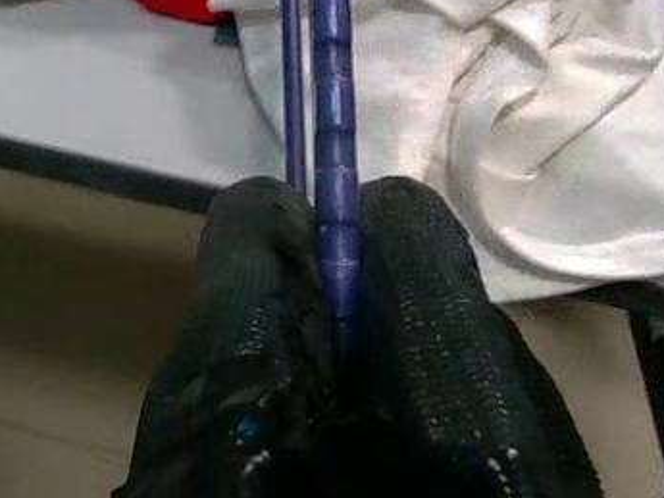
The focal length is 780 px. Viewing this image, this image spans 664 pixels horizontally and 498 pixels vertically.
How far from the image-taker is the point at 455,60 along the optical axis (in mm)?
263

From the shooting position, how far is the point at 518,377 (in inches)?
2.53

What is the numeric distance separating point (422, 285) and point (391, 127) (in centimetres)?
19.1

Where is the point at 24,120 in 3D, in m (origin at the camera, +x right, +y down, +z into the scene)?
(-0.108, -0.045, 0.264)

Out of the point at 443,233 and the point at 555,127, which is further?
the point at 555,127

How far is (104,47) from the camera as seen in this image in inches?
11.80

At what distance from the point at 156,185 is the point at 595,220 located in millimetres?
150

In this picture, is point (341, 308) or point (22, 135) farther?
point (22, 135)

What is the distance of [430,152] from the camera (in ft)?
0.844

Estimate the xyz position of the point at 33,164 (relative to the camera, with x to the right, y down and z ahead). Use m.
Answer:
(-0.103, -0.029, 0.262)

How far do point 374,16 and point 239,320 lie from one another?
0.710 feet

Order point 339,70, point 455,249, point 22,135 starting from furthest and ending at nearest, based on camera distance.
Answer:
point 22,135 > point 339,70 > point 455,249

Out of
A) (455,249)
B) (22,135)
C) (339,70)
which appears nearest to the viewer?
(455,249)

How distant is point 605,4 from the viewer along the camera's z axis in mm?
281

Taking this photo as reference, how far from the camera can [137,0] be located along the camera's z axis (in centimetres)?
32.0

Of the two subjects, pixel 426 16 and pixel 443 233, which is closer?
pixel 443 233

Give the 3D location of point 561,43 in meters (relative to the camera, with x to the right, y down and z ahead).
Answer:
(0.081, -0.073, 0.274)

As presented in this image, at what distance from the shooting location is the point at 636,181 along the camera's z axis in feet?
0.896

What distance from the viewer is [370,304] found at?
0.076 metres

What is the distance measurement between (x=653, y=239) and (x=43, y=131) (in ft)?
0.697

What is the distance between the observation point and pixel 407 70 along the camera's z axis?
261 mm

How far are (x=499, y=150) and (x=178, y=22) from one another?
0.485 ft
